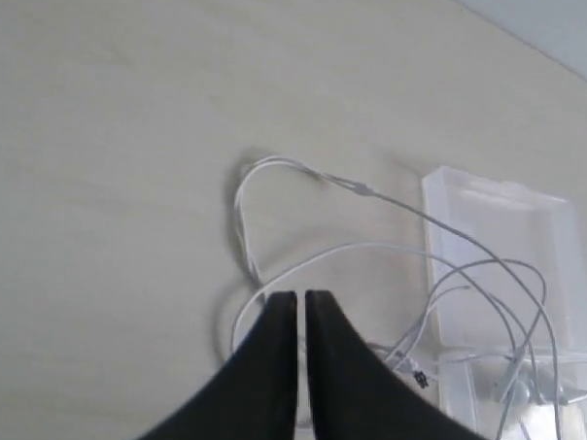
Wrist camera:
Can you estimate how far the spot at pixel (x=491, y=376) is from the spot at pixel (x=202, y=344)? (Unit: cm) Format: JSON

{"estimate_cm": 15.7}

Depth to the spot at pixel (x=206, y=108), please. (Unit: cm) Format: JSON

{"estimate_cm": 21.1}

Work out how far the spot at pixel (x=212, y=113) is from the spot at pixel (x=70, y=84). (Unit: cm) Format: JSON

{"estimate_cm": 5.7}

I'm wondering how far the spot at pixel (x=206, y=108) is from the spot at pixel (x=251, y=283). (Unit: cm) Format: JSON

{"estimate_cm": 8.0}

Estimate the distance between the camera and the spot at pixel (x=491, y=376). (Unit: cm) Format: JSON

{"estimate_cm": 25.3}

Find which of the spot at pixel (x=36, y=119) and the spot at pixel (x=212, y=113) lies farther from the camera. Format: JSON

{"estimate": "spot at pixel (x=212, y=113)"}

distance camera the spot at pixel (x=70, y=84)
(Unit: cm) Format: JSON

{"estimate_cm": 18.4}

